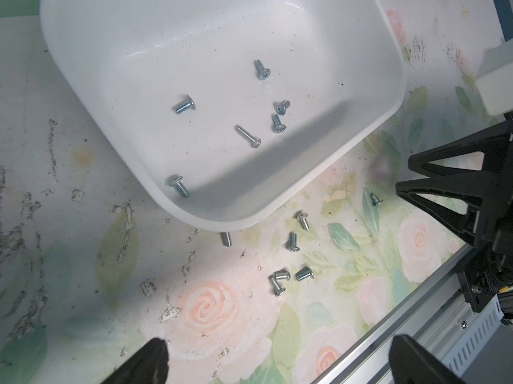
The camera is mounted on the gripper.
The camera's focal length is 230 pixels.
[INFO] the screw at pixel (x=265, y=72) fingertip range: 8.3 inches
